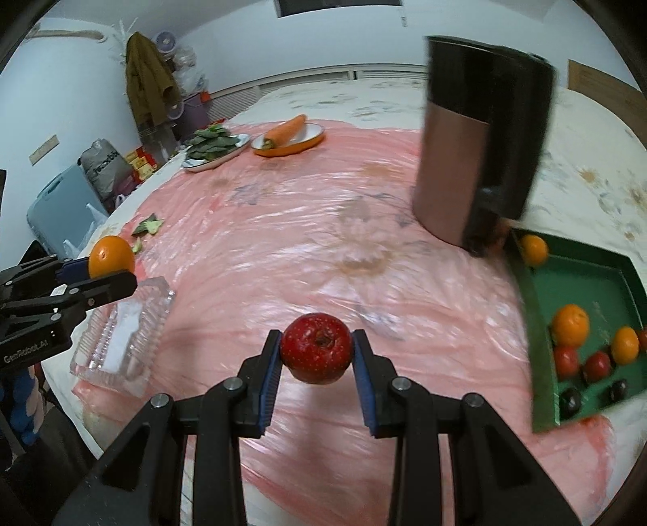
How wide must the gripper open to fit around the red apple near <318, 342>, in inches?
1.2 inches.
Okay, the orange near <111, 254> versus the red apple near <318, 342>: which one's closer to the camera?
The red apple.
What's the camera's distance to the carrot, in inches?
18.9 inches.
